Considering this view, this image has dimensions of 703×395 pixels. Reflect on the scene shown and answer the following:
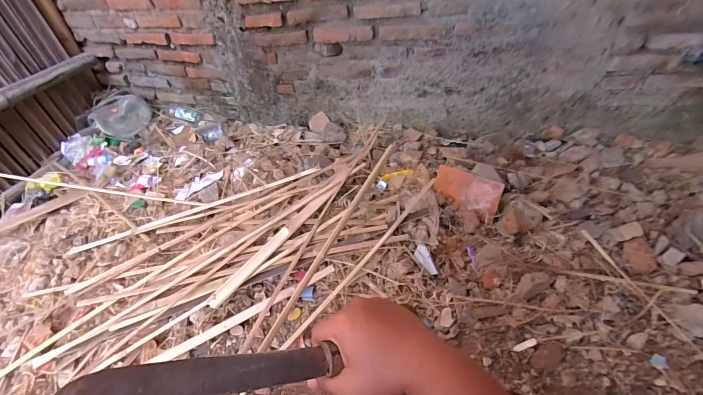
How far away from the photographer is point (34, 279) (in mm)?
1048

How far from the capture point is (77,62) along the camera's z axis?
1530 millimetres

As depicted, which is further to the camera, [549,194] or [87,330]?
[549,194]

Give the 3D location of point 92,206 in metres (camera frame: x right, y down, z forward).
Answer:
(-0.917, 0.032, 1.253)

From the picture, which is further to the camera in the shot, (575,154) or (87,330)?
(575,154)

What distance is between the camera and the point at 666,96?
1.217 m

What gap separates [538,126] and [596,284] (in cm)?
64.0

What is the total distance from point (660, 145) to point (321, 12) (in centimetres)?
128.9

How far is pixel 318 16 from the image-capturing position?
124.0cm

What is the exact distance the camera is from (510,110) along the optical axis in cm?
130.7

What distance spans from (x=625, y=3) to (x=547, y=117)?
14.98 inches

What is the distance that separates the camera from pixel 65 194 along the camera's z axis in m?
1.308

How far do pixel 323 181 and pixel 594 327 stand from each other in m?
0.843

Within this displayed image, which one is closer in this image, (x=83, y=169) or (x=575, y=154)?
(x=575, y=154)

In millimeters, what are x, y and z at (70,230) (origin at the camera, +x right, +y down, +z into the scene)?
(-941, 111, 1186)

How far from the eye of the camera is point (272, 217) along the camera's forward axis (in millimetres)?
1089

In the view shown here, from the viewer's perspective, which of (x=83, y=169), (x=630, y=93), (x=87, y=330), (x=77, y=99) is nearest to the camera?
(x=87, y=330)

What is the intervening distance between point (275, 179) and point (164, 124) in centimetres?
70.1

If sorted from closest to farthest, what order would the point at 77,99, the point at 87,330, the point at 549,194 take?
1. the point at 87,330
2. the point at 549,194
3. the point at 77,99

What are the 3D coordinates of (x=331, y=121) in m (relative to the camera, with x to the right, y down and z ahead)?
(-0.082, -0.312, 1.442)

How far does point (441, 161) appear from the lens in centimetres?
127.8

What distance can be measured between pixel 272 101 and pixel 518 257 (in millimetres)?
1078

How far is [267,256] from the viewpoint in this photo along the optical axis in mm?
962
